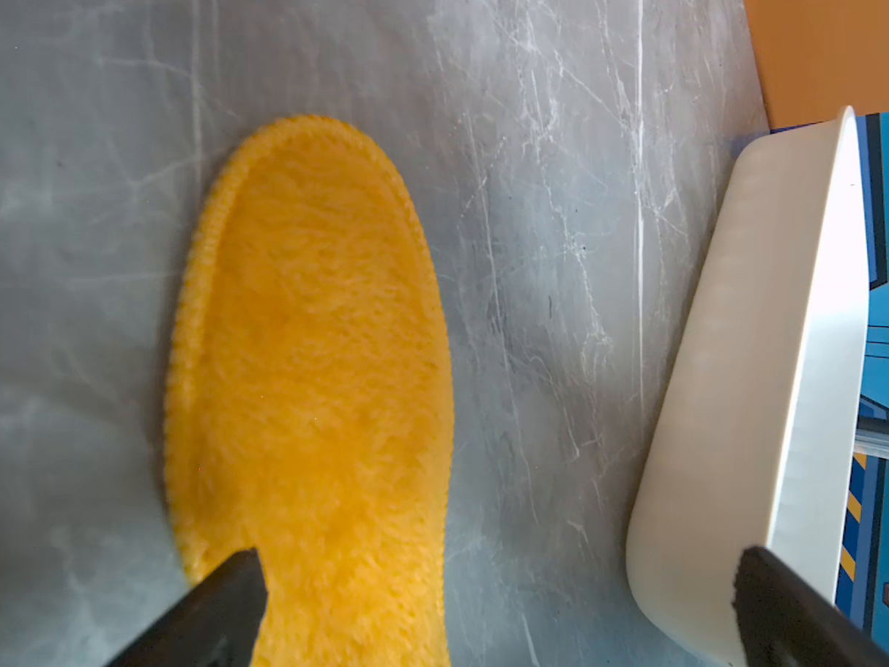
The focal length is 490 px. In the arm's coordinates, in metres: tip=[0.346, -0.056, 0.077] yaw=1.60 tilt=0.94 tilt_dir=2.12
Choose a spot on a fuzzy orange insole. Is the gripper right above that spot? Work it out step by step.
Fuzzy orange insole: at (311, 420)
Spot straight below the gripper: (342, 492)
Offset right in the image ≈ -0.008 m
Offset up in the image ≈ 0.020 m
Image right, in the arm's axes = (cos(yaw), sin(yaw)) = (cos(1.60), sin(1.60)) = (-0.029, 1.000)
Image up, in the arm's axes = (-sin(yaw), cos(yaw)) = (-1.000, -0.029)
Move = offset right × image right + offset up × image up = -0.008 × (-0.029, 1.000) + 0.020 × (-1.000, -0.029) = (-0.020, -0.009) m
Goal = tip + move = (0.346, -0.056) + (-0.020, -0.009) = (0.326, -0.065) m
Length of the move = √((-0.020)² + (-0.009)²) = 0.022 m
Lined up (within 0.02 m)? 0.022 ≥ 0.02, so no
